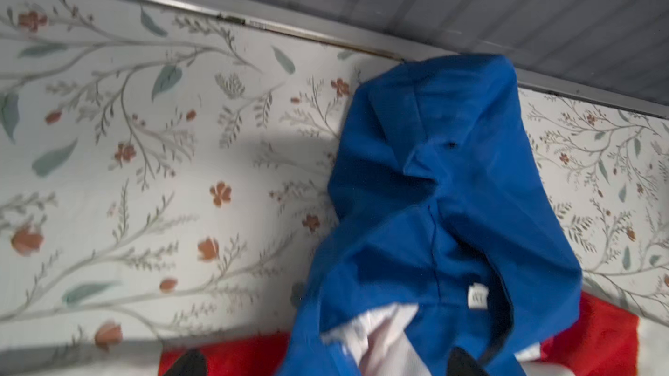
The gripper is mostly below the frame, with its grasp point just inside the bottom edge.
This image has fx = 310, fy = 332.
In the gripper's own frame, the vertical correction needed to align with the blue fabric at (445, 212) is 5.4 centimetres down.
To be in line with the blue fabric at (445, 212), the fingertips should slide 10.6 centimetres right.
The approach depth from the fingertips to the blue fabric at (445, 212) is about 17.0 centimetres.
